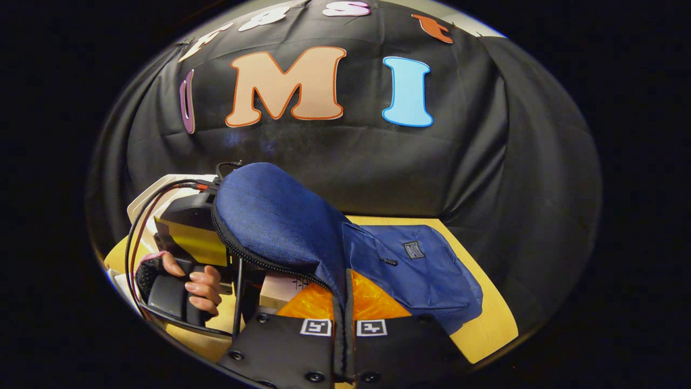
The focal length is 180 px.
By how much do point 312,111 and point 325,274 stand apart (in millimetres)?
464

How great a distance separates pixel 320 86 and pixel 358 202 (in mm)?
410

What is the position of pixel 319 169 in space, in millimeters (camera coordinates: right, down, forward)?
(-76, -100, 488)

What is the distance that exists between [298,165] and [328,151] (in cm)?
10.1

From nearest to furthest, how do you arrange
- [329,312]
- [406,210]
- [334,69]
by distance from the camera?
[329,312] → [334,69] → [406,210]

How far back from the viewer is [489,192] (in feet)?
1.641

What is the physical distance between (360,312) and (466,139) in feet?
2.010

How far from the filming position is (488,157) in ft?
1.481

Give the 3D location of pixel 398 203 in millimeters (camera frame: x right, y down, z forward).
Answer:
(167, 13, 531)

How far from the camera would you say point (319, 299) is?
91 millimetres

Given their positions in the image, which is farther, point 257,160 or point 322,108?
point 257,160

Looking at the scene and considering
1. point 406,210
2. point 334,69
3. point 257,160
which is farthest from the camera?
point 406,210

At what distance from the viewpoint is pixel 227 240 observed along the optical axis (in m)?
0.090

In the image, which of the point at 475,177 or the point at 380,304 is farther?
the point at 475,177

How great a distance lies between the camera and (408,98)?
402 mm

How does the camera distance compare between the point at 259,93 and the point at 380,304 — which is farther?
the point at 259,93

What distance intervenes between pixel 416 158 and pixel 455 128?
0.190 metres

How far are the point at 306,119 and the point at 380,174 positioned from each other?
0.279 meters

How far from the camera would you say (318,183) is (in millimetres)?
506

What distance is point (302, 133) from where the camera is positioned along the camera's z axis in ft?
1.456

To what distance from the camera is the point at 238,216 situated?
0.099m

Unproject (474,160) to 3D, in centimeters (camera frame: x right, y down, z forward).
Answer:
(44.4, -15.3, 46.2)

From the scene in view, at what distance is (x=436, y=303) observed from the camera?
181mm
